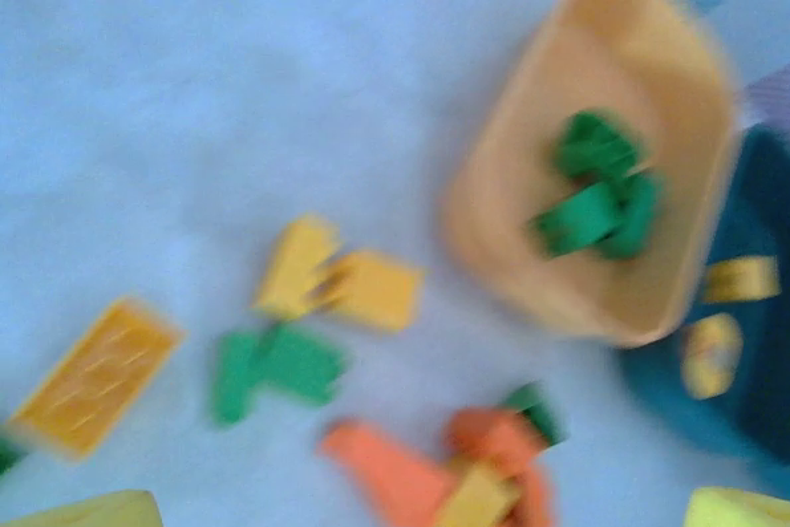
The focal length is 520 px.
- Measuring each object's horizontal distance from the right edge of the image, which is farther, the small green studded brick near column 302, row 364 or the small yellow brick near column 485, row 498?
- the small green studded brick
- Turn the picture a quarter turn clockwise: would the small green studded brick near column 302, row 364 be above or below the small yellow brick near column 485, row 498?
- above
